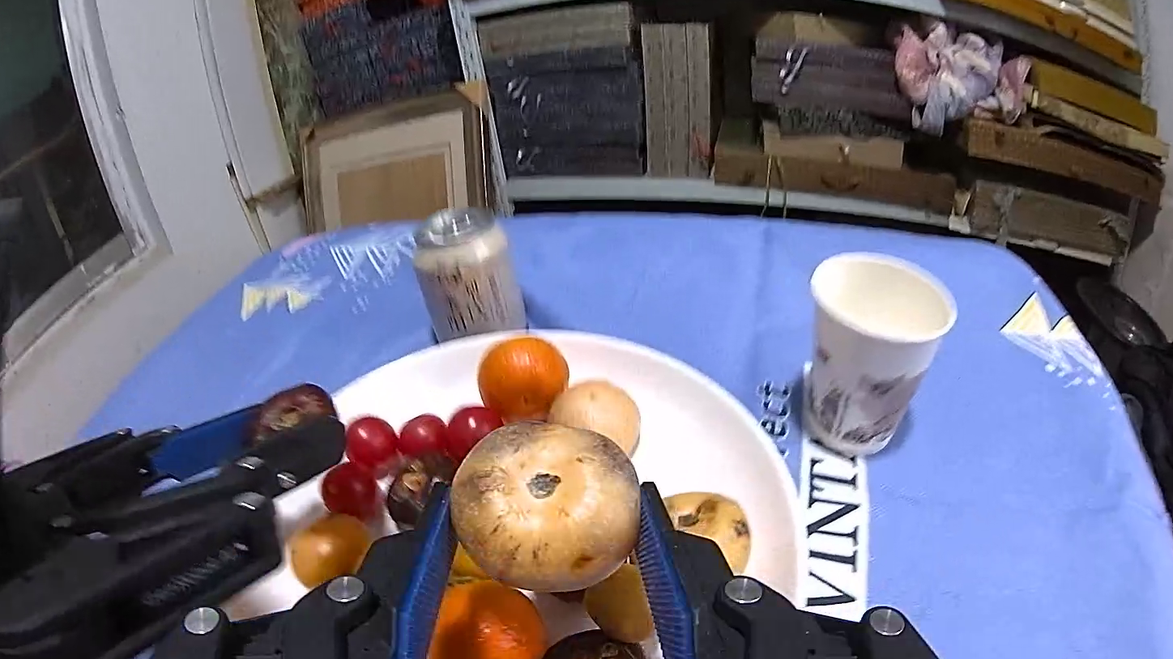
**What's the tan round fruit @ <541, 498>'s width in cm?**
4.2

